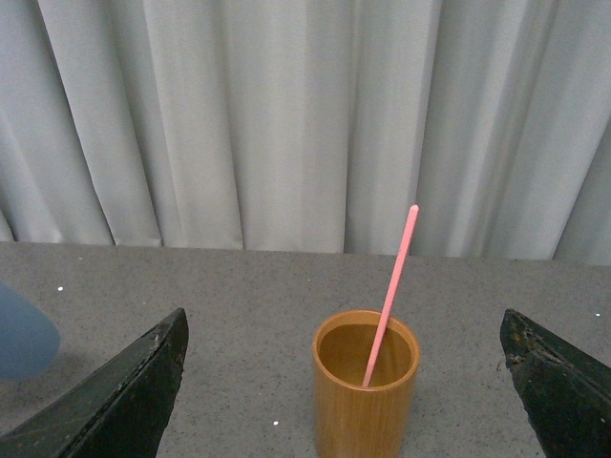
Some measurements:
1. Which is closer: pixel (330, 402), pixel (94, 149)? Answer in JSON.
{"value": "pixel (330, 402)"}
2. Which is nearest the camera out of pixel (536, 231) and pixel (209, 16)? Answer in JSON.
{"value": "pixel (209, 16)"}
3. How do pixel (479, 294) and pixel (524, 216) compare, which is closer to the camera? Answer in JSON.
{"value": "pixel (479, 294)"}
4. Can you estimate how far pixel (524, 216) is from pixel (209, 16)? Report lengths in cm. Answer in JSON.
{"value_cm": 56.2}
5. So how far away from us is pixel (236, 279) in this picture? Report lengths in cm. Answer in JSON.
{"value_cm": 57.1}
6. Distance of pixel (330, 402) relative to pixel (94, 149)? Report lengths in cm. Answer in JSON.
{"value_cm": 47.9}
7. In three-dimensional space, how far apart are pixel (536, 231) and pixel (479, 294)? Report lengths in cm. Answer in JSON.
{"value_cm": 17.4}
